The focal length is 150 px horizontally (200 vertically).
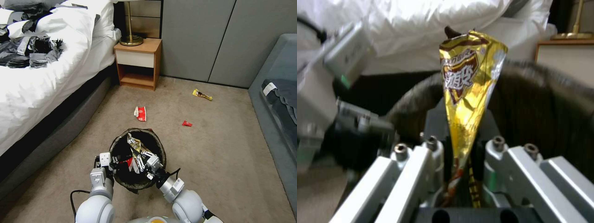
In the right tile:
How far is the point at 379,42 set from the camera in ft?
1.609

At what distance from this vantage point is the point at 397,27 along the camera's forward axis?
0.497m

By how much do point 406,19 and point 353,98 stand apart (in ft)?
0.947

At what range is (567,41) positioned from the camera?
71.5 centimetres

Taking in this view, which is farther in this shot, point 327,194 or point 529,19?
point 529,19

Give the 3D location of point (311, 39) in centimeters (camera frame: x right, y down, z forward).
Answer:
(-39.4, -15.8, 44.0)

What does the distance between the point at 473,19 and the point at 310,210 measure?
29.35 inches

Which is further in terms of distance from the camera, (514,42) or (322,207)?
(514,42)

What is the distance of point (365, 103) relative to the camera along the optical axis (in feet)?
1.865

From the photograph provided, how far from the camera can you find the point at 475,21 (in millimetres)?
646

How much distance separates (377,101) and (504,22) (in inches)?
26.28

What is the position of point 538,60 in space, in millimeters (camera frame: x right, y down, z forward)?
(518, -215, 837)

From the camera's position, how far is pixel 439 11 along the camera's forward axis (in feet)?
1.833

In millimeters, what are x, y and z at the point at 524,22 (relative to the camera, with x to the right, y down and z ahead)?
(437, -369, 831)

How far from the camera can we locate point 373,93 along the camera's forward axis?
1.890 feet

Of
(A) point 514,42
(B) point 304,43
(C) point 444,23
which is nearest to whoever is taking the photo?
(B) point 304,43

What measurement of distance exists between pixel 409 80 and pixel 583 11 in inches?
41.66

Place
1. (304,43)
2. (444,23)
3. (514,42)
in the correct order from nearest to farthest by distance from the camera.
(304,43), (444,23), (514,42)

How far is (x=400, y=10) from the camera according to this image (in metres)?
0.493

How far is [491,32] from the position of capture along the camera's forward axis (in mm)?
723

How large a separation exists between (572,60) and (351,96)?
964mm

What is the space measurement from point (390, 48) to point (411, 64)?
0.097m
